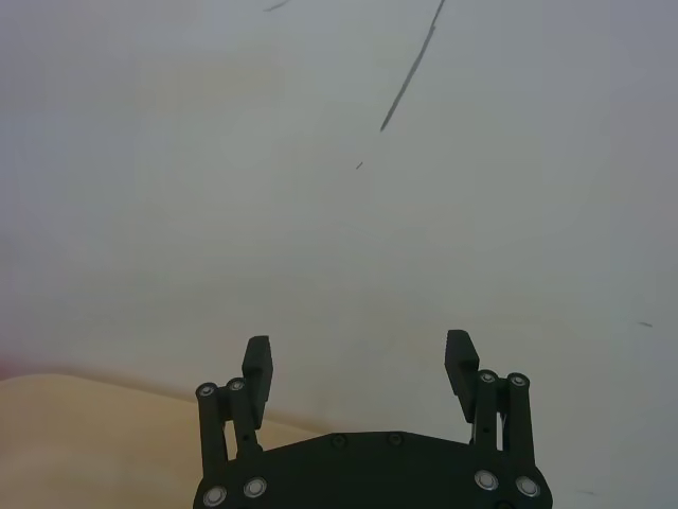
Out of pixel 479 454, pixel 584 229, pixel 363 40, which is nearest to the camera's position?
pixel 479 454

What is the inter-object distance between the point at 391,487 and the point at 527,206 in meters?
0.194

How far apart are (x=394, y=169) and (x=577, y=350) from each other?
0.579 feet

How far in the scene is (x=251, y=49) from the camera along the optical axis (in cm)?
22.1

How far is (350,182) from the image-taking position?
0.812ft

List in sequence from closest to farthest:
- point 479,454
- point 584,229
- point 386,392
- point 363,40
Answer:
point 479,454 < point 363,40 < point 584,229 < point 386,392

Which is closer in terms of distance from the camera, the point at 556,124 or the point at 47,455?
the point at 556,124

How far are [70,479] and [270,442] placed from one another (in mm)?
154

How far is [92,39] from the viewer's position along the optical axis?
22.0 cm

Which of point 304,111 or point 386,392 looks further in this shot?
point 386,392

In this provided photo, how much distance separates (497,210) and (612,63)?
0.094m

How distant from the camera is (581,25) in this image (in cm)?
21.0

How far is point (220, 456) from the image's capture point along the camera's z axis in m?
0.123

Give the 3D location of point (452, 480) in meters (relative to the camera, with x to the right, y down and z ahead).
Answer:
(0.027, 0.054, 0.099)

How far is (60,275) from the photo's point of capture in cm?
28.0

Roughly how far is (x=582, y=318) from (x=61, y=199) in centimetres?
34.1

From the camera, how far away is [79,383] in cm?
29.1

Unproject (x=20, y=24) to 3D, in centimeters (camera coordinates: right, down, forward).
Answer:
(-16.9, -12.1, 21.8)

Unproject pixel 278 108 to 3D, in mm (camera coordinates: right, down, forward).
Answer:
(-35, -82, 233)

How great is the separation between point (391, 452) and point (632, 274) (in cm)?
22.8

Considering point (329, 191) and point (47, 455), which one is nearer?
point (329, 191)

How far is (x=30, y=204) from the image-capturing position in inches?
10.24

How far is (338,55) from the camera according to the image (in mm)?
221
